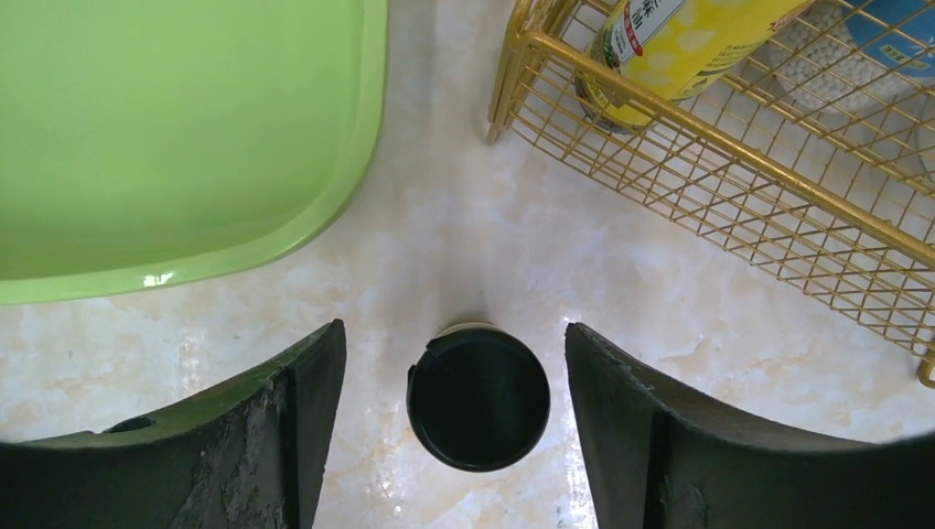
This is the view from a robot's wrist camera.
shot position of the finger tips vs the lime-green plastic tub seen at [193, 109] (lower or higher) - lower
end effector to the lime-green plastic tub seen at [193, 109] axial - 5.3 inches
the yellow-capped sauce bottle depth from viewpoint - 5.4 inches
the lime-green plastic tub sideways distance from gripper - left: 5.3 inches
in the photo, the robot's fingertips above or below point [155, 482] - above
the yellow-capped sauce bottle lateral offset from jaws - right: 2.5 inches
